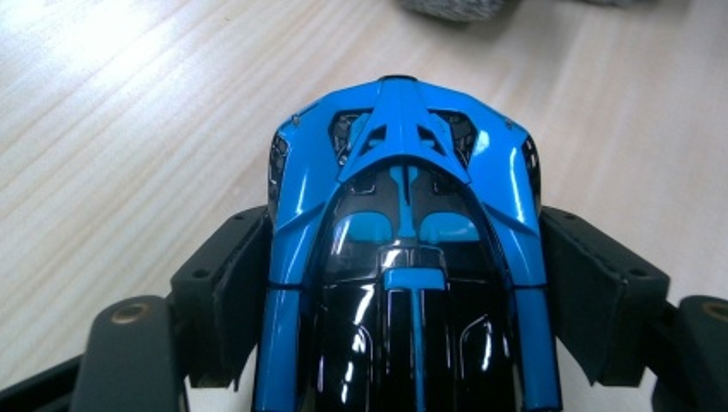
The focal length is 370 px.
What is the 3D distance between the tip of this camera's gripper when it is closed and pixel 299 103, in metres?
0.064

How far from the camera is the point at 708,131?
0.136 m

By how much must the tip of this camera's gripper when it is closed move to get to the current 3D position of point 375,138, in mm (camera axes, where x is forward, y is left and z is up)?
(-25, 7, 24)

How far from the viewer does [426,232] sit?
77mm

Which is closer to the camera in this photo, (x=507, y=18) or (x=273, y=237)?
(x=273, y=237)

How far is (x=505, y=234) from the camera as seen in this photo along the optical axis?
3.07 inches

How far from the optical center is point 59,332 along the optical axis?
108mm

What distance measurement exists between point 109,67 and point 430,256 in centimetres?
15.4

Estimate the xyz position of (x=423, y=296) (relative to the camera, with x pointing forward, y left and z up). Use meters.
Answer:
(0.067, -0.011, -0.016)

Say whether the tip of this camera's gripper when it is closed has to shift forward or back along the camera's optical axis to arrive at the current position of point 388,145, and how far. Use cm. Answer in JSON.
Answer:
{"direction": "back", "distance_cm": 2.8}

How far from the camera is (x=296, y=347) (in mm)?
68

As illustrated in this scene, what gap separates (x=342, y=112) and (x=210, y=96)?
0.250 feet

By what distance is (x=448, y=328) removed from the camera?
0.066m

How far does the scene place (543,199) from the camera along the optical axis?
0.125 m

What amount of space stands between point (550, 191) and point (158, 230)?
131 millimetres

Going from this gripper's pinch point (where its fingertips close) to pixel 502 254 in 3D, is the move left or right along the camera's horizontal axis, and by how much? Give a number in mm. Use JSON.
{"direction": "right", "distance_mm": 18}

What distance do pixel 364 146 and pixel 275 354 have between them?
48mm

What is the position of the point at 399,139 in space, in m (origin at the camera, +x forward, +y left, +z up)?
(0.086, -0.008, 0.015)

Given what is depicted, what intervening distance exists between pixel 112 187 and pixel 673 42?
226 millimetres

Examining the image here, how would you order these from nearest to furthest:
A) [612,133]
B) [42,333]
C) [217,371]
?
[217,371] < [42,333] < [612,133]

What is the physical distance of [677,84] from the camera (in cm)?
14.4

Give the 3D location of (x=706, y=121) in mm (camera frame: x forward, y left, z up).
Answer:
(138, -127, 32)

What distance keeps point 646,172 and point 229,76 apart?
0.158 metres

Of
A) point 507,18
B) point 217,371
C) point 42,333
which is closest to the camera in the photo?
point 217,371

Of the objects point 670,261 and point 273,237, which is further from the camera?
point 670,261

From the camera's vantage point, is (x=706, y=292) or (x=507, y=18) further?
(x=507, y=18)

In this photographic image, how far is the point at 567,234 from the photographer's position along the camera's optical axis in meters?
0.073
